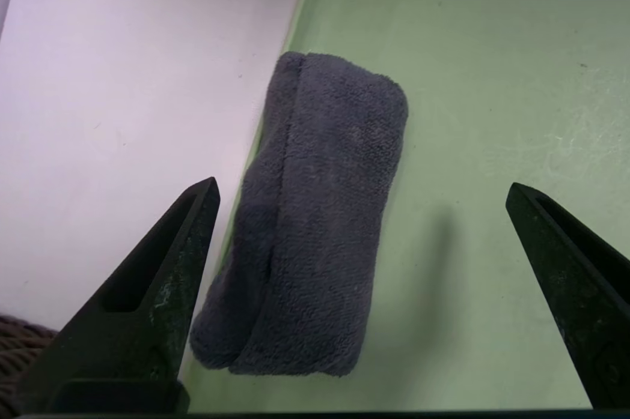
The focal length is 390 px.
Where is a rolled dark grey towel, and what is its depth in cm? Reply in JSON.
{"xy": [319, 215], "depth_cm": 12.7}
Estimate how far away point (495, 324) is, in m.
0.17
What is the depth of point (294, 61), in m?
0.14
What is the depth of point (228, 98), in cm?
19.1
